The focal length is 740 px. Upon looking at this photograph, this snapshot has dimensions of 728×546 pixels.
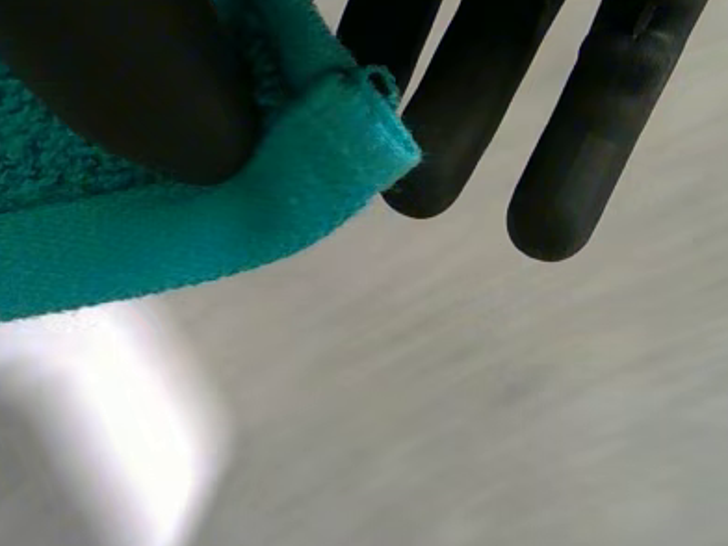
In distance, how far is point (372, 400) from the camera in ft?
2.128

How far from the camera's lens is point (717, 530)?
2.177ft

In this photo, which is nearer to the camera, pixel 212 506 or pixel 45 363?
pixel 45 363

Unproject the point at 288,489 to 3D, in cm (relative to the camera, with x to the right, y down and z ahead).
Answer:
(-7.1, 20.1, 68.8)

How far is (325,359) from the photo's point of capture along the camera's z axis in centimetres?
63.8

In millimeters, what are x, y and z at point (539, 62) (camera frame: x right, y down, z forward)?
(129, -156, 538)

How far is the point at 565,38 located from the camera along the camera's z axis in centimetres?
53.2

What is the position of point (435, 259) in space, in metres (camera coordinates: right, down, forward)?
(0.057, -0.012, 0.599)

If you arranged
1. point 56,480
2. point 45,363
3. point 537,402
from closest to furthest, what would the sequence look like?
point 56,480 < point 45,363 < point 537,402

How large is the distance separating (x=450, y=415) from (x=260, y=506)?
0.204 m

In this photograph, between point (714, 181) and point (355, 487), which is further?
point (355, 487)

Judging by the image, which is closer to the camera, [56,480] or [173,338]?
[56,480]

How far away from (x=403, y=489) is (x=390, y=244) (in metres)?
0.235

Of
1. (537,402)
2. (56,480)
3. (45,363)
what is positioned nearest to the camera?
(56,480)

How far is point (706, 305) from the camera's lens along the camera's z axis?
1.947ft

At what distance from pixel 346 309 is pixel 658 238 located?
0.833 ft

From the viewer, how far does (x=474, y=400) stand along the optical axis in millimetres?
640

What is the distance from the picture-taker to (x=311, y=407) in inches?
25.82

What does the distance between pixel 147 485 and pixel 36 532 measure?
20.4cm

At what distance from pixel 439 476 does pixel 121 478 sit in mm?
277

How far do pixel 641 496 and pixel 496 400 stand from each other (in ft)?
0.515

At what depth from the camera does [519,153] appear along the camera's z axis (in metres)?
0.563

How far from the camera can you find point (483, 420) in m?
0.646
